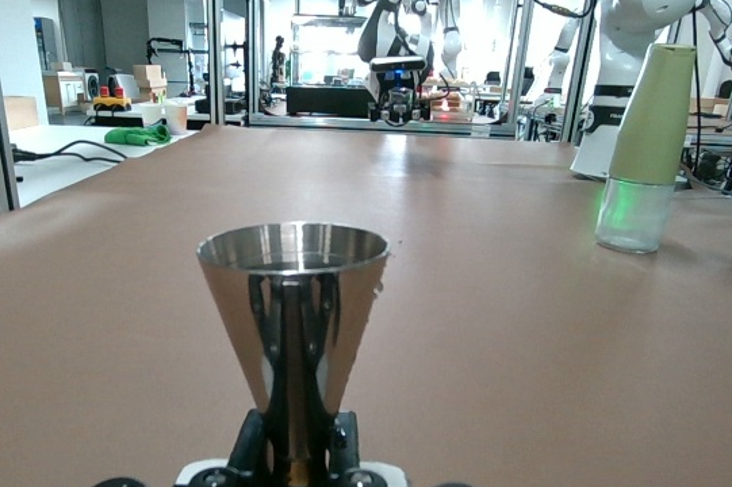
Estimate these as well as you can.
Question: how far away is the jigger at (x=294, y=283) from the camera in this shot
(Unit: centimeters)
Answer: 11.1 cm.

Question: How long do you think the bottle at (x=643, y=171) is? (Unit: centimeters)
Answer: 23.1 cm.

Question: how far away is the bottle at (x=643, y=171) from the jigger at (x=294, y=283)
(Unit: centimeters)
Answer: 61.5 cm.

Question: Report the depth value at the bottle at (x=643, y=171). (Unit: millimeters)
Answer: 595 mm.

